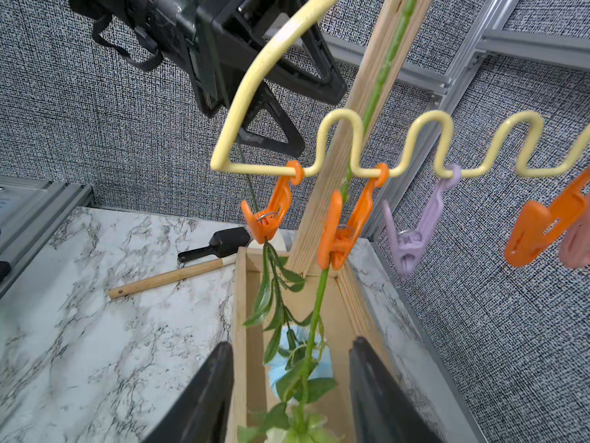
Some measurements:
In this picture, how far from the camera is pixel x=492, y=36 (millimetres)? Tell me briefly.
Pixel x=492, y=36 sits 440 millimetres from the camera.

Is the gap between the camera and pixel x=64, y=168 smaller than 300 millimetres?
no

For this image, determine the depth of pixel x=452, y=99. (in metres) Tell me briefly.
The camera sees pixel x=452, y=99 at a depth of 0.516 metres.

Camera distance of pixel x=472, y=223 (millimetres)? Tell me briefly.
From where the picture was taken, pixel x=472, y=223 is about 482 millimetres away.

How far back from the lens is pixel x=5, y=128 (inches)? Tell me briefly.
The estimated depth of pixel x=5, y=128 from the camera is 18.3 inches.

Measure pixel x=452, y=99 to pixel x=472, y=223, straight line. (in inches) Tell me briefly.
Straight-line distance, pixel x=452, y=99 to pixel x=472, y=223: 9.5 inches.

